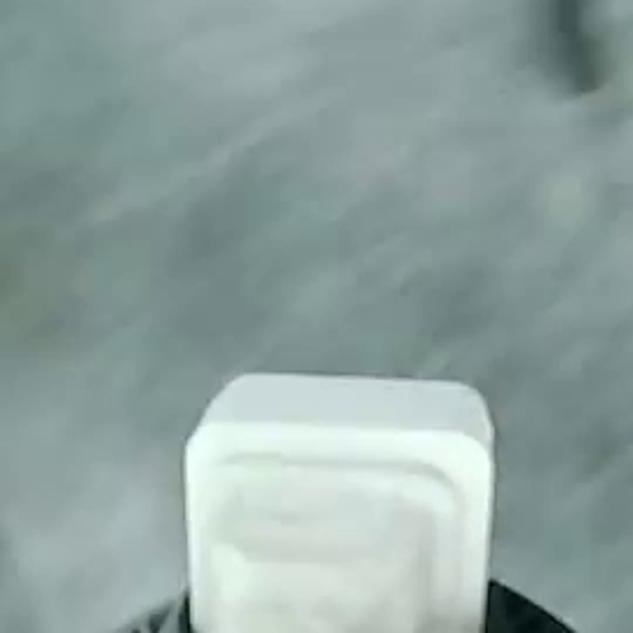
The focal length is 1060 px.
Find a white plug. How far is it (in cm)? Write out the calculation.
Position in the image: (338, 493)
Opposite edges: (191, 606), (479, 631)
Span in pixels = sqrt((479 - 191)^2 + (631 - 606)^2) = 289 px
Physical span: about 3.1 cm
Depth = focal length * physical span / span in pixels = 1060 * 3.1 / 289 = 11.4 cm
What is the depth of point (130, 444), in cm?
17.6
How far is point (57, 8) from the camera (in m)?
0.15
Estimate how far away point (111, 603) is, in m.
0.19
